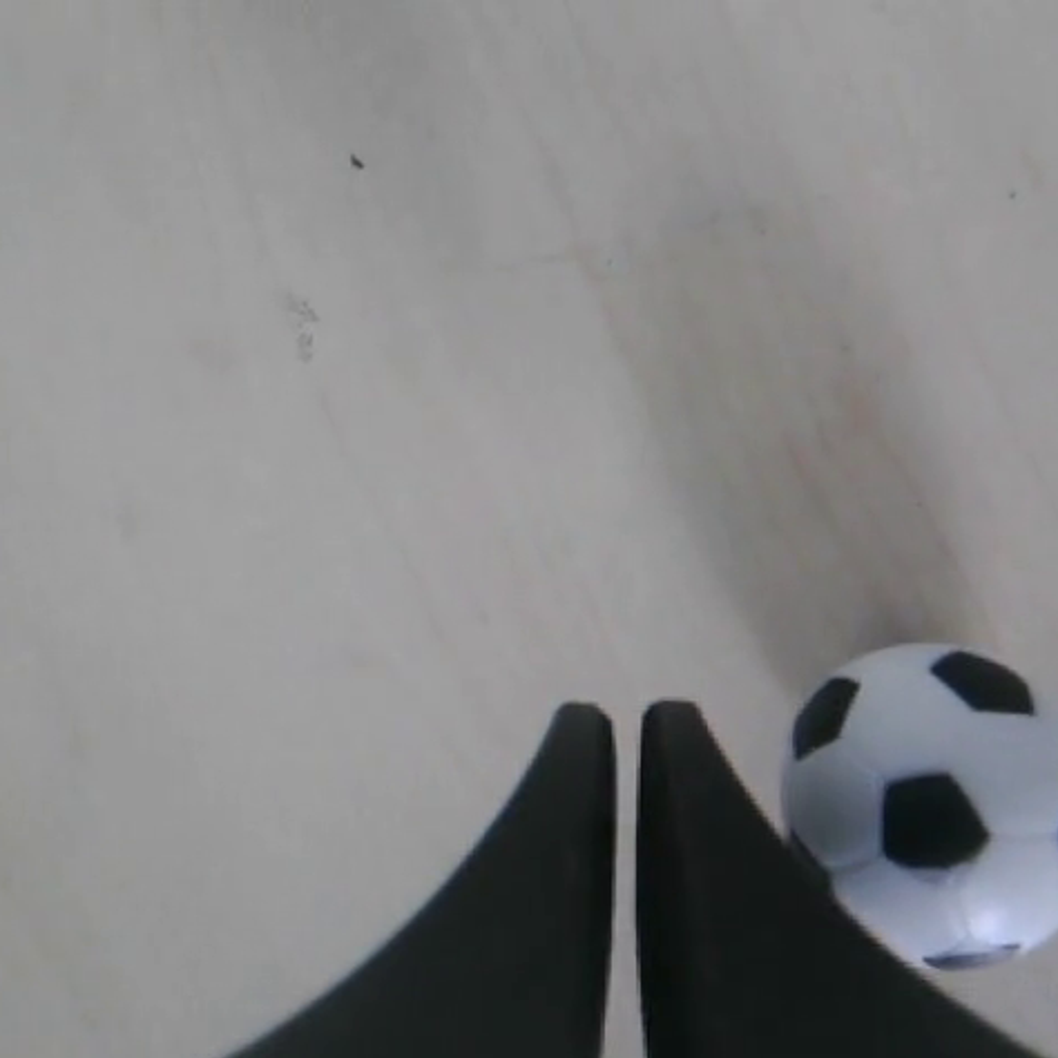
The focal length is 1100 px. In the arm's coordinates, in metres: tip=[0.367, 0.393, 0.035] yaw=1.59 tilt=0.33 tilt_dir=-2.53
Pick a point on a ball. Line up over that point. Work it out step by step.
Ball: pixel (940, 793)
Spot straight below the gripper: (666, 705)
Error right in the image ~ 0.033 m
Error up in the image ~ 0.003 m
Image right, in the arm's axes = (cos(yaw), sin(yaw)) = (cos(1.59), sin(1.59)) = (-0.019, 1.000)
Image up, in the arm's axes = (-sin(yaw), cos(yaw)) = (-1.000, -0.019)
Move = error right * image right + error up * image up = 0.033 * (-0.019, 1.000) + 0.003 * (-1.000, -0.019) = (-0.004, 0.033) m
Goal = tip + move = (0.367, 0.393) + (-0.004, 0.033) = (0.363, 0.426) m
Distance to move = sqrt((-0.004)**2 + 0.033**2) = 0.033 m
Lined up before the move (within 0.02 m)? 0.033 >= 0.02, so no
